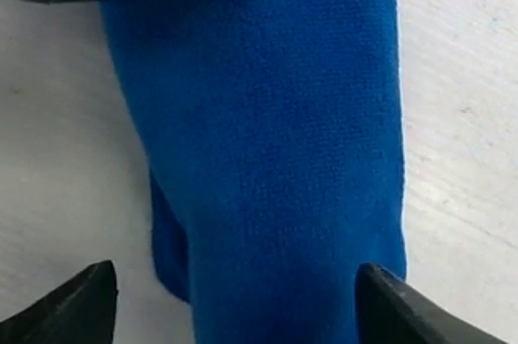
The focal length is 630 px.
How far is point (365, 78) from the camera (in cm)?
15.5
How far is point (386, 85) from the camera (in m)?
0.16
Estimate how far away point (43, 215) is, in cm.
20.0
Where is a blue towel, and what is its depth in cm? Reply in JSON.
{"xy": [266, 131], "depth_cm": 14.8}
